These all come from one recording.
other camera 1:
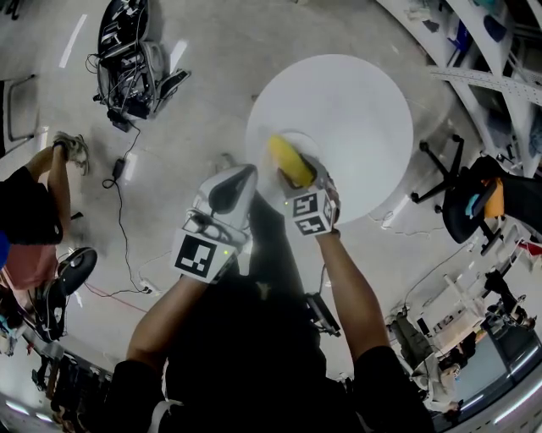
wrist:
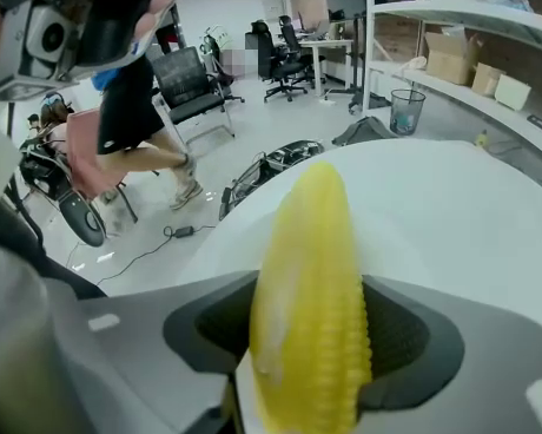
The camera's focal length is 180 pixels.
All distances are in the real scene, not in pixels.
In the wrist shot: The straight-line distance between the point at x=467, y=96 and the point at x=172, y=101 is 2.2 m.
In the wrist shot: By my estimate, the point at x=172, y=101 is 1.4 m from the camera.
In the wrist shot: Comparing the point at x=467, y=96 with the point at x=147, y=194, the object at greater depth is the point at x=147, y=194.
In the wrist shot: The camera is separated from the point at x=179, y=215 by 1.2 m.
